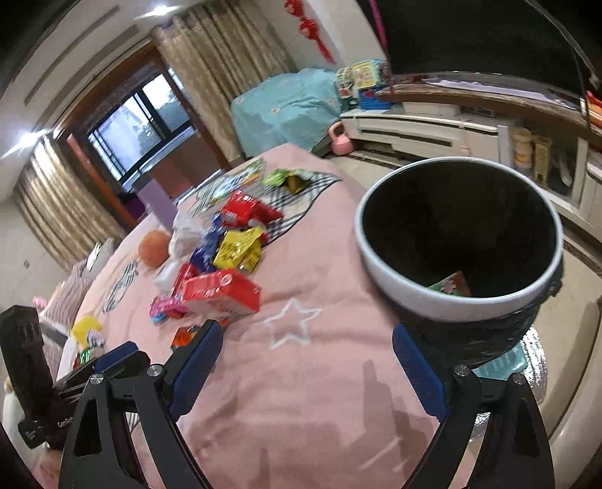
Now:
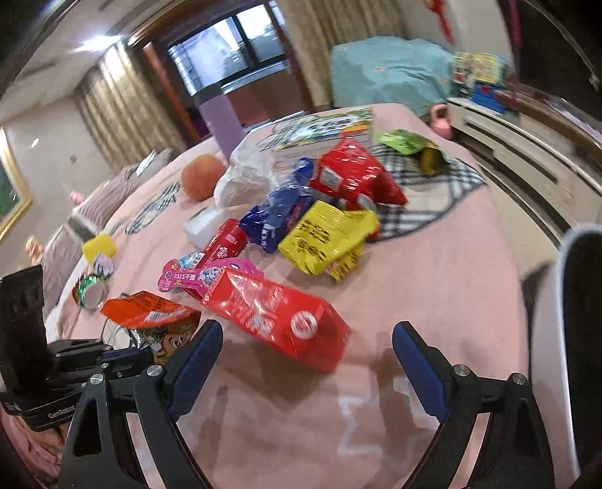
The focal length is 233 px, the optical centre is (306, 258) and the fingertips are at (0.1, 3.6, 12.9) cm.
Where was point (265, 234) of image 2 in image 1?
[206, 262]
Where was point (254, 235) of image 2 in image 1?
[200, 266]
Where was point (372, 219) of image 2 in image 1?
[258, 230]
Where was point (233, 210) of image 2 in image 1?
[184, 259]
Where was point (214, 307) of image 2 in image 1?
[186, 298]
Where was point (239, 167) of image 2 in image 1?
[179, 230]
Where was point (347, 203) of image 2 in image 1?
[243, 228]
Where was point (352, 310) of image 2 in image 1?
[259, 280]
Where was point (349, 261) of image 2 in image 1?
[254, 257]
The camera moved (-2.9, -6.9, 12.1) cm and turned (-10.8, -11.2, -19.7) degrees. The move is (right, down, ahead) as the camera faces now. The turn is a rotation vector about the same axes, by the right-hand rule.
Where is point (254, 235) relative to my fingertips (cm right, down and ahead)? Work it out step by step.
Same point in image 1: (200, 266)
Lens distortion: too large to triangulate
Estimated depth ≈ 20.9 cm
Right of the camera = (x - centre x) × depth / focal length = (254 - 306) × 20.9 / 233 = -4.7 cm
Down from the camera = (y - centre y) × depth / focal length = (235 - 258) × 20.9 / 233 = -2.1 cm
From the fingertips = (right, down, depth) - fingertips = (-4.7, -2.1, 20.9) - (0.1, 3.6, 12.9) = (-4.8, -5.7, 8.0) cm
Between the fingers? no
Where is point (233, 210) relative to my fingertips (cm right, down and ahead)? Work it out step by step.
Same point in image 1: (184, 259)
Lens distortion: too large to triangulate
Estimated depth ≈ 25.0 cm
Right of the camera ≈ -8.2 cm
Down from the camera ≈ -5.4 cm
From the fingertips = (right, down, depth) - fingertips = (-8.2, -5.4, 25.0) - (0.1, 3.6, 12.9) = (-8.3, -9.0, 12.1) cm
Between the fingers? no
